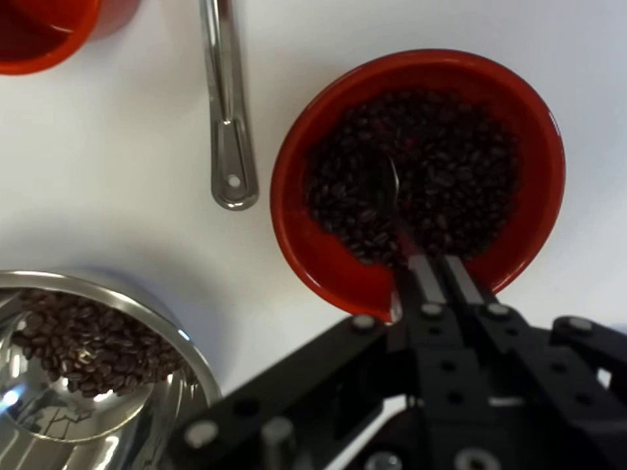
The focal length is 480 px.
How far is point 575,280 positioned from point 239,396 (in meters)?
0.326

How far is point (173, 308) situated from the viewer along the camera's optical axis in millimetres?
355

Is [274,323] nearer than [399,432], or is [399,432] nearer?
[399,432]

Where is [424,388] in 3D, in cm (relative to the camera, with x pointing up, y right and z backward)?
(-3.0, 2.1, -9.1)

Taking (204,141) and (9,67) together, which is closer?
(9,67)

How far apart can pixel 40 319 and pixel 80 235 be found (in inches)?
2.87

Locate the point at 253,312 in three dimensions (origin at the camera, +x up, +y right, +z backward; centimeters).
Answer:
(-5.7, -4.3, -35.5)

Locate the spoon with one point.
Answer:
[394, 177]

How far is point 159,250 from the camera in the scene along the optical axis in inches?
13.13

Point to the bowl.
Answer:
[325, 251]

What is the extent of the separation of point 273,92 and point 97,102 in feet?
0.338

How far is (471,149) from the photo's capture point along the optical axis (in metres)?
0.269

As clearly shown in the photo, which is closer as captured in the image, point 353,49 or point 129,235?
point 353,49

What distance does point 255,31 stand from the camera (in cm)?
27.2

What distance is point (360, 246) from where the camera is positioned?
29.6 centimetres

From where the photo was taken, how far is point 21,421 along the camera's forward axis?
342mm

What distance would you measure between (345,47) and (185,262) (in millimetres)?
176

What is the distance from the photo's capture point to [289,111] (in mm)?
292

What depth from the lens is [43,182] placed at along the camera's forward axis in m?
0.312
